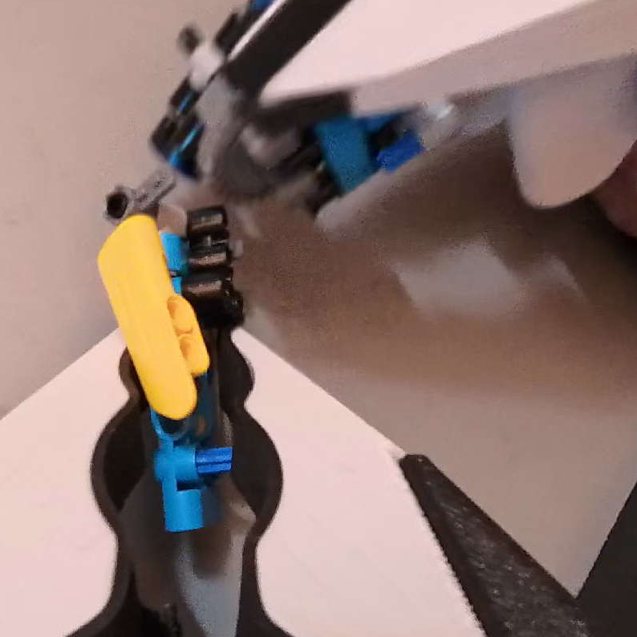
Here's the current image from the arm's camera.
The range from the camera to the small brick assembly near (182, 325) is 112 mm.
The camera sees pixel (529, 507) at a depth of 186 mm.
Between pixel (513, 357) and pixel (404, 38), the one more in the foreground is pixel (404, 38).
